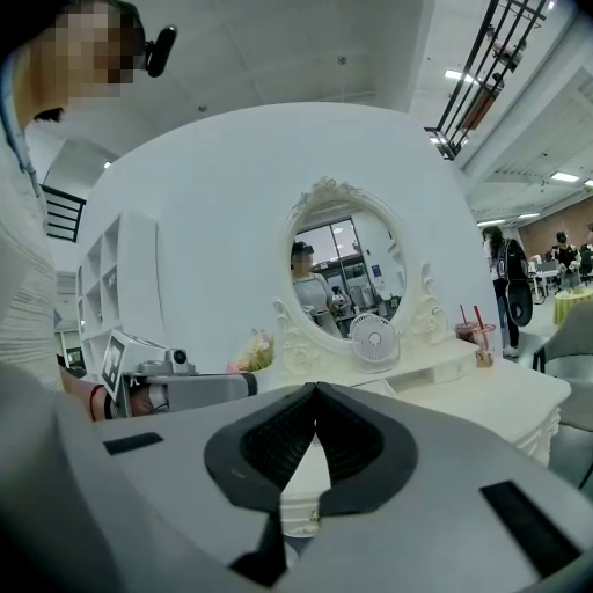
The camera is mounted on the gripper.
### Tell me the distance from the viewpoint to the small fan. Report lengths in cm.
54.7 cm

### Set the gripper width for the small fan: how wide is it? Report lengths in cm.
15.9 cm

